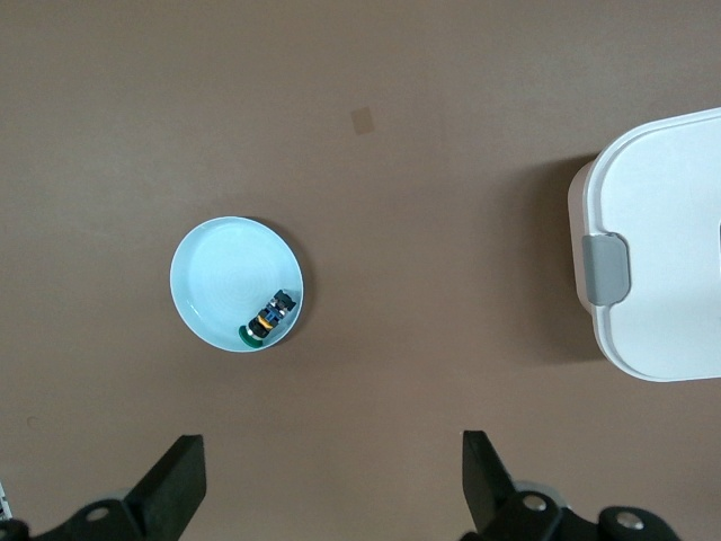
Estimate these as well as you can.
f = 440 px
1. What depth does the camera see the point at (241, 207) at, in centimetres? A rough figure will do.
Looks like 58 centimetres.
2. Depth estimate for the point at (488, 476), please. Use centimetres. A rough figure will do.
Looks like 12 centimetres.
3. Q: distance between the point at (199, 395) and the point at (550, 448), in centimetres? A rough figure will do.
It comes to 50 centimetres.
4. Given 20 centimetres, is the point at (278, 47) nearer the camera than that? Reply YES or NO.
NO.
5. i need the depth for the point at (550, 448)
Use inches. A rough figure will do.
It's 23 inches away.
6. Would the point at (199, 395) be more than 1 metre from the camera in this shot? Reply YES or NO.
NO.
